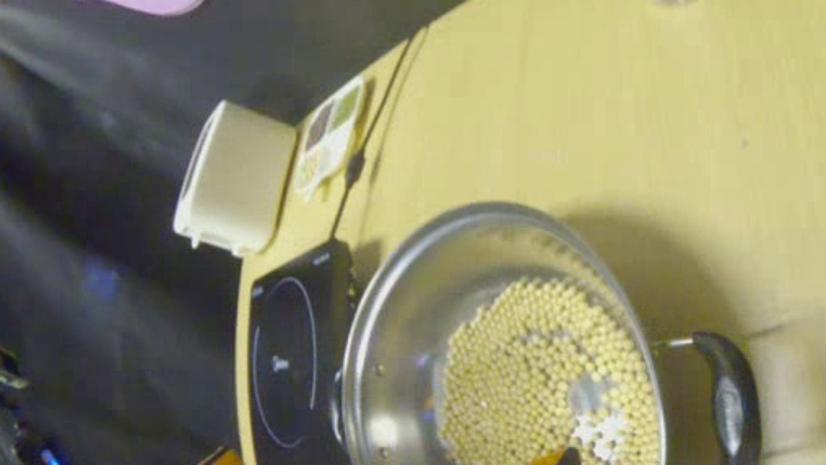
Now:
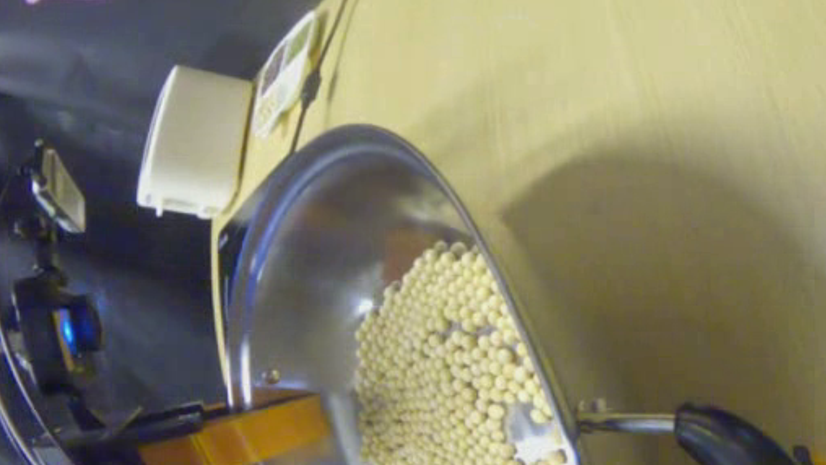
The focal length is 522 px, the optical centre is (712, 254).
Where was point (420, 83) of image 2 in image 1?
[462, 198]
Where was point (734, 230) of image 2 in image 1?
hidden
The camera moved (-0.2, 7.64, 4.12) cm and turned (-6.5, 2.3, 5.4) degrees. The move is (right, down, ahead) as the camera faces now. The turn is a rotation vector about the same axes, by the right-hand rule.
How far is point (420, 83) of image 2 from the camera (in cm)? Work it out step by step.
In image 1: (462, 198)
Lens distortion: too large to triangulate
Depth by eye ≈ 34.8 cm
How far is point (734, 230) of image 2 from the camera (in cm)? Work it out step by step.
In image 1: hidden, so can't triangulate
Depth by eye ≈ 24.1 cm
